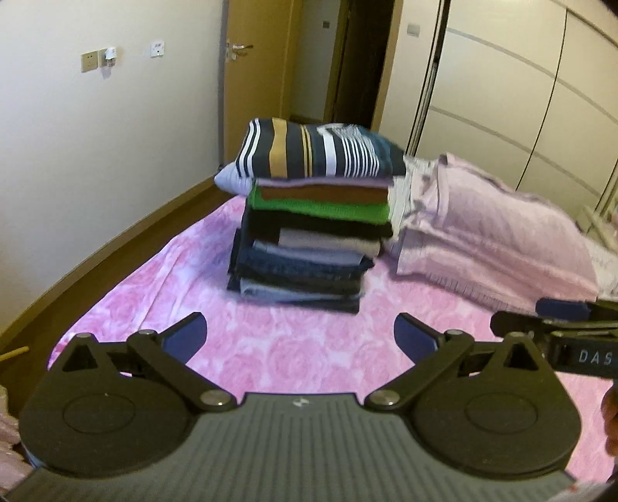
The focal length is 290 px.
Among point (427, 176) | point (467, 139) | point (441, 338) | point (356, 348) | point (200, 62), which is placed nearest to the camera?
point (441, 338)

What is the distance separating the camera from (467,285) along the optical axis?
70.5 cm

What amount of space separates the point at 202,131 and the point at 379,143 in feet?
4.46

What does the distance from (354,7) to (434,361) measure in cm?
355.1

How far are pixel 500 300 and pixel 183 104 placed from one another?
1623mm

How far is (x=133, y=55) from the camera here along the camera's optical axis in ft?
2.82

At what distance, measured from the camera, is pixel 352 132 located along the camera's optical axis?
0.56m

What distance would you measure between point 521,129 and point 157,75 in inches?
88.41

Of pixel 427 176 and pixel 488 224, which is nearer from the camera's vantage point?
pixel 488 224

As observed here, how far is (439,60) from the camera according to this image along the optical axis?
1.49 metres

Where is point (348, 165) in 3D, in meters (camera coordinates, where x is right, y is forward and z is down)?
(0.083, 0.492, -0.156)

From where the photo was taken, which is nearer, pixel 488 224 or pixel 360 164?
pixel 360 164

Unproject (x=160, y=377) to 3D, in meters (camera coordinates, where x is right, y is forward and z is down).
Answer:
(-0.039, 0.068, 0.035)

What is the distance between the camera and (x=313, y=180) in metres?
0.50

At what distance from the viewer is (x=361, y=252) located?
59.1cm

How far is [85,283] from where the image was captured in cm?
115.6

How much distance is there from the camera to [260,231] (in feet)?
1.82

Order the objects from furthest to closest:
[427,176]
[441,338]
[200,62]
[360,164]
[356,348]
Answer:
[200,62]
[427,176]
[356,348]
[360,164]
[441,338]

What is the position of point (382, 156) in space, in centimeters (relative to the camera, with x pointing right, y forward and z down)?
(14.9, 49.9, -17.7)

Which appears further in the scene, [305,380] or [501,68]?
[501,68]

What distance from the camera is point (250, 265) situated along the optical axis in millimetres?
584

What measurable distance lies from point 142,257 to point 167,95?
33.41 inches

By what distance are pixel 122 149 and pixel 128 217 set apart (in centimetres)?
38.3
